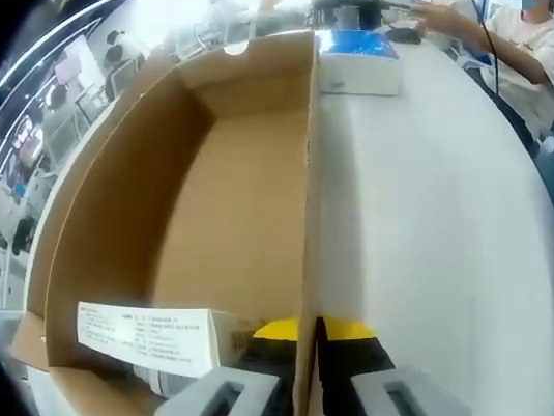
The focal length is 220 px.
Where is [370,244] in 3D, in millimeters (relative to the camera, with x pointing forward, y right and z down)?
(137, 63, 24)

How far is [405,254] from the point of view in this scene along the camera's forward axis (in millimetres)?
126

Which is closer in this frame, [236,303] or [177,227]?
[236,303]

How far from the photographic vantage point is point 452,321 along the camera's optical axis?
0.093m

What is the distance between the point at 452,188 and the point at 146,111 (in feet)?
0.922

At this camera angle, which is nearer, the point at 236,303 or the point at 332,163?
the point at 236,303

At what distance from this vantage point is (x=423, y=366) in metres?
0.085

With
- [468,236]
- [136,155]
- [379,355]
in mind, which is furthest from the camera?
[136,155]

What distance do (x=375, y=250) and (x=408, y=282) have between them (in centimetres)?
3.2

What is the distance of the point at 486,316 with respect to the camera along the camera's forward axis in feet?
0.274

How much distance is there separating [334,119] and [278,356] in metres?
0.213

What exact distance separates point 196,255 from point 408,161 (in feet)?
0.634

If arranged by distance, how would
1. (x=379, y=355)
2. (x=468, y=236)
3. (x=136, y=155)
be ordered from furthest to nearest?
1. (x=136, y=155)
2. (x=468, y=236)
3. (x=379, y=355)

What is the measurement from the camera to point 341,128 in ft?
0.661

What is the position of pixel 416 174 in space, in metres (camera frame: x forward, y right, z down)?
(0.155, 0.116, -0.030)

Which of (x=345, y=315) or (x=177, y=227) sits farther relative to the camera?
(x=177, y=227)

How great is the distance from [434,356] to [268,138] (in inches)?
9.07

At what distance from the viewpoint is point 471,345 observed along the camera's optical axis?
0.256ft

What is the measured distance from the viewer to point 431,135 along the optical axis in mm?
174

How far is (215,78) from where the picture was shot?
203mm

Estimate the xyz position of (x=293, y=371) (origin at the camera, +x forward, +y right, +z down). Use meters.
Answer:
(0.058, 0.003, 0.054)

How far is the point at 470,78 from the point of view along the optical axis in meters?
0.230

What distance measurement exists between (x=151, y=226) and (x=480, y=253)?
10.72 inches
